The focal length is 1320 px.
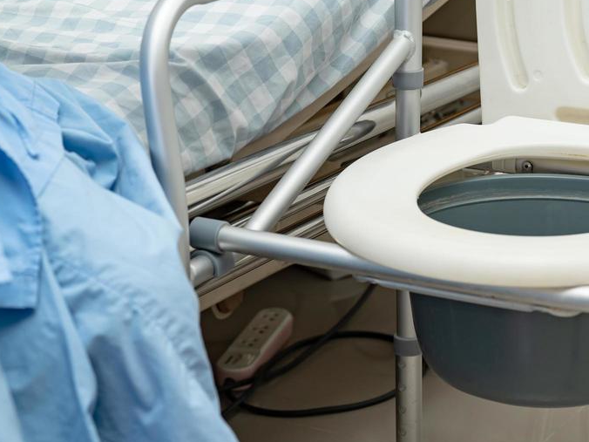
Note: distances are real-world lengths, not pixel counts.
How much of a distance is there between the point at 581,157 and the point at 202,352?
551 millimetres

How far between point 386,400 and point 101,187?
93 cm

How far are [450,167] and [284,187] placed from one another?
0.57 feet

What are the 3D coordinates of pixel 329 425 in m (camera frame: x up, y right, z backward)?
(-0.28, 0.05, -1.83)

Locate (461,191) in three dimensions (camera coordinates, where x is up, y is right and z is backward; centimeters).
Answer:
(3, 17, -137)

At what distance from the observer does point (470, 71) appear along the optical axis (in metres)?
1.69

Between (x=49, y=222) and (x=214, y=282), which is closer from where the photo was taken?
(x=49, y=222)

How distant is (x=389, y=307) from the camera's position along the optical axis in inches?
86.7

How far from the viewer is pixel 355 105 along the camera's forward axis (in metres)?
1.32

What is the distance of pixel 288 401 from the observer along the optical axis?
6.24 ft

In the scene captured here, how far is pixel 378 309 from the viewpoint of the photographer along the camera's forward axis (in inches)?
86.2

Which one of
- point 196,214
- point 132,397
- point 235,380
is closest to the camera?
point 132,397

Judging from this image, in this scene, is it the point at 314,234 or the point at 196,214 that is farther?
the point at 314,234

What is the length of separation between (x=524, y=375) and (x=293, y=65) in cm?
43

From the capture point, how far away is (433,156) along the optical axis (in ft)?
4.38

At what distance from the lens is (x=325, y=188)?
1.49 metres

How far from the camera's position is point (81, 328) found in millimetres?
915

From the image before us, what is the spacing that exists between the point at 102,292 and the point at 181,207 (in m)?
0.23

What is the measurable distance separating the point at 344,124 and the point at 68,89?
0.29 meters

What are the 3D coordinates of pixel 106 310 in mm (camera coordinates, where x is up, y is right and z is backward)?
(-62, -128, -921)

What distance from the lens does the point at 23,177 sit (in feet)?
3.13

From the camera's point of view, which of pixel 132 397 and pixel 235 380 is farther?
pixel 235 380

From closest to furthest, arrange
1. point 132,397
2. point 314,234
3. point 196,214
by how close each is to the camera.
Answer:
1. point 132,397
2. point 196,214
3. point 314,234
